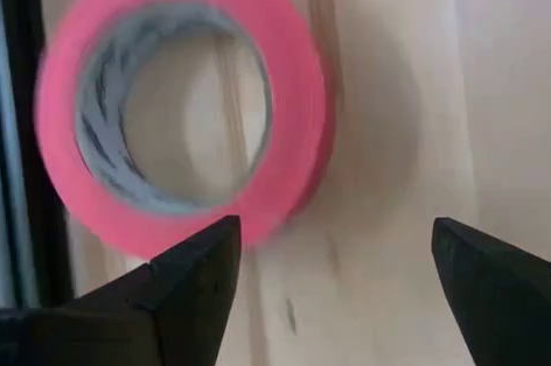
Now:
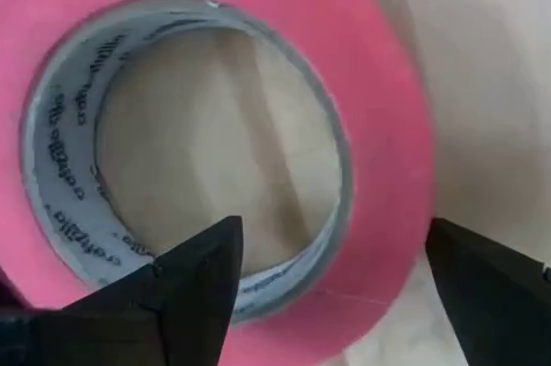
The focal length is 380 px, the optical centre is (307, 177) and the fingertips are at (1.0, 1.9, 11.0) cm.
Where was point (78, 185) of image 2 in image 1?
[111, 118]
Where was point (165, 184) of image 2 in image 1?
[163, 130]
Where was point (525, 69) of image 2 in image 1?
[411, 79]
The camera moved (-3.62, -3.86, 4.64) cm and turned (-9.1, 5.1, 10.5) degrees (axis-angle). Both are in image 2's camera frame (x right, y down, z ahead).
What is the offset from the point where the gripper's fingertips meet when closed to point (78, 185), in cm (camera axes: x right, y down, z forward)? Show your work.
Same point in image 1: (111, 118)
Lens distortion: small
Corrected for the turn = (111, 118) rotated by (9.1, -5.1, -10.5) degrees = (45, 93)
Disparity in y = 93 - 185 = -92 px
Pixels from centre = 93 - 177 = -84 px
Depth = (focal length * move down - pixels from centre * move ahead) / disparity = (380 * (-3.86) - (-84) * 4.64) / (-92) = (-1466.8 - (-389.76)) / (-92) = -1077.04 / (-92) = 11.7 cm
Right of the camera = (x - centre x) * depth / focal length = (78 - 307) * 11.7 / 380 = -7.1 cm
Down from the camera = (y - centre y) * depth / focal length = (185 - 177) * 11.7 / 380 = 0.2 cm
Offset = (right, down, depth) - fingertips = (-7.1, 0.2, 11.7) - (1.0, 1.9, 11.0) = (-8.1, -1.7, 0.7) cm
Would the fingertips close on that exact spot? no
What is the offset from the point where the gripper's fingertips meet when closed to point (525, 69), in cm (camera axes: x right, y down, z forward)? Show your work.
Same point in image 1: (411, 79)
Lens distortion: small
Corrected for the turn = (411, 79) rotated by (9.1, -5.1, -10.5) degrees = (355, -1)
Disparity in x = 355 - 525 = -170 px
Pixels from centre = 355 - 307 = 48 px
Depth = (focal length * move right - pixels from centre * move ahead) / disparity = (380 * (-3.62) - 48 * 4.64) / (-170) = (-1375.6 - 222.72) / (-170) = -1598.32 / (-170) = 9.4 cm
Right of the camera = (x - centre x) * depth / focal length = (525 - 307) * 9.4 / 380 = 5.4 cm
Down from the camera = (y - centre y) * depth / focal length = (69 - 177) * 9.4 / 380 = -2.7 cm
Offset = (right, down, depth) - fingertips = (5.4, -2.7, 9.4) - (1.0, 1.9, 11.0) = (4.4, -4.6, -1.6) cm
Would the fingertips close on that exact spot? no
